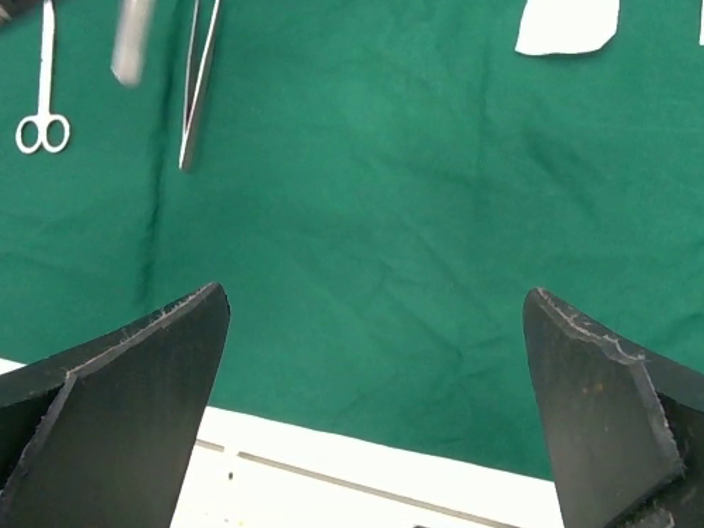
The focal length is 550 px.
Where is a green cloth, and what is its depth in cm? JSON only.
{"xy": [401, 172], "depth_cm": 33.6}
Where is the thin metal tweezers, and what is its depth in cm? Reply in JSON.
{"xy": [196, 74], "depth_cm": 38.5}
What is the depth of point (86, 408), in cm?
8.3
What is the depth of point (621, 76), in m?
0.297
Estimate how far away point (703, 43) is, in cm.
28.5
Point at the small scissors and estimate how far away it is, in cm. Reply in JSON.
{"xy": [44, 117], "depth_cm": 42.8}
